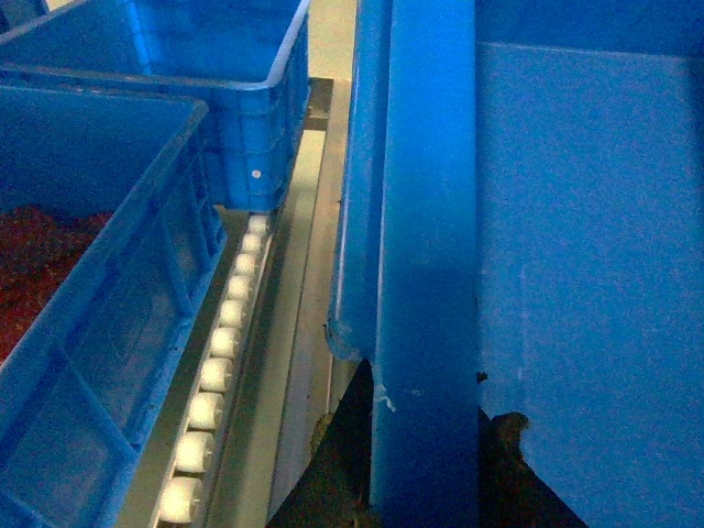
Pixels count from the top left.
Q1. How far would I have to move to get from the point at (583,224) to the roller rail at (226,352) in a straight line?
Options: 12.8 inches | 6.9 inches
A1. 12.8 inches

Q2. Which is the more distant of the roller rail at (226,352) and the point at (583,224)?
Options: the point at (583,224) | the roller rail at (226,352)
A2. the roller rail at (226,352)

Q3. Camera-to-point at (40,40) range?
Options: 109.1 inches | 10.4 inches | 49.9 inches | 22.8 inches
A3. 22.8 inches

Q4. depth of the point at (393,364)
Options: 2.7 inches | 10.9 inches | 6.8 inches | 4.3 inches
A4. 2.7 inches

